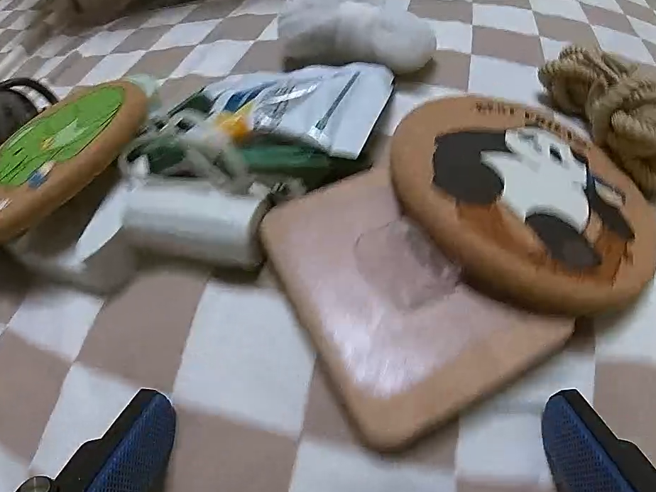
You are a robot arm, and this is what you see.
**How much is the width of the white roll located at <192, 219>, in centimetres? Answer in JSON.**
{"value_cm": 2.3}

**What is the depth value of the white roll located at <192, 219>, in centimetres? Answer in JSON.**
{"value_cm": 12.0}

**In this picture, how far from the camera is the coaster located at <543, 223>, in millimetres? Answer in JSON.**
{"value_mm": 113}

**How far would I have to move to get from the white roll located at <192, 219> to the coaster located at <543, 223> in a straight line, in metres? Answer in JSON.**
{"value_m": 0.099}

